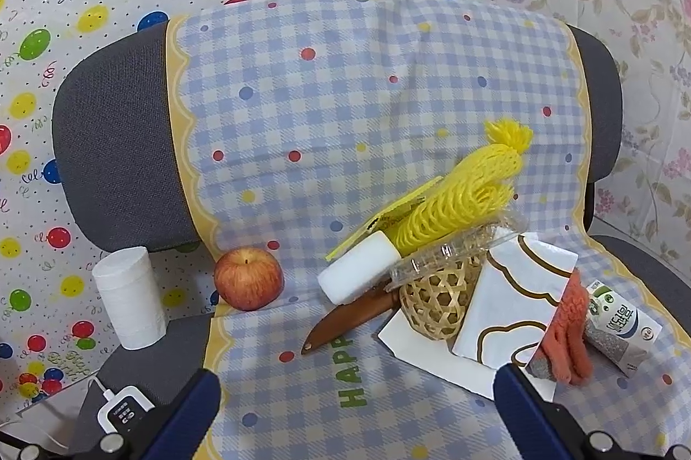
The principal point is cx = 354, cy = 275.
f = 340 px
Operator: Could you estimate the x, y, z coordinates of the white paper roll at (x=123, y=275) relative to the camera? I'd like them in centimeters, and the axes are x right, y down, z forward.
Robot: (-24.9, -0.3, 30.1)
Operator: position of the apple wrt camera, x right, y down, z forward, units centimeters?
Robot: (-12.2, -0.3, 36.9)
